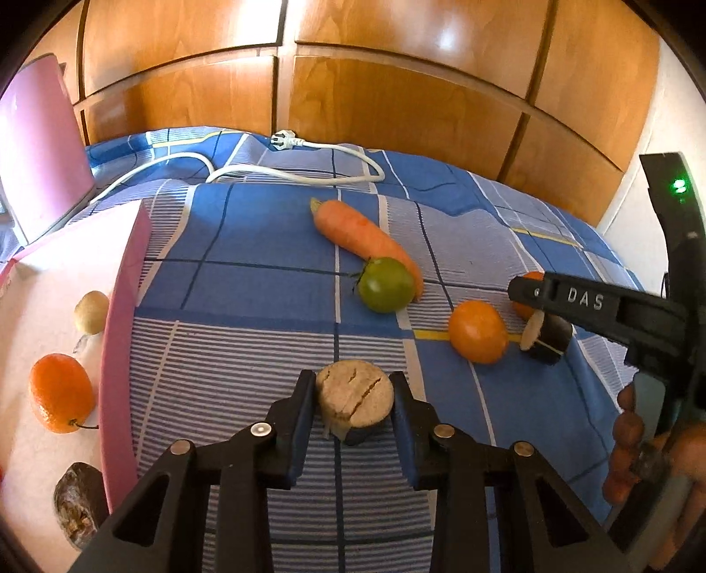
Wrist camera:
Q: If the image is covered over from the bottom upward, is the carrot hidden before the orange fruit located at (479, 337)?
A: no
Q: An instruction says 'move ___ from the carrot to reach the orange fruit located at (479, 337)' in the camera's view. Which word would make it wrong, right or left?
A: left
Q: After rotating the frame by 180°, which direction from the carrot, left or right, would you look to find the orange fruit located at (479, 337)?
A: left
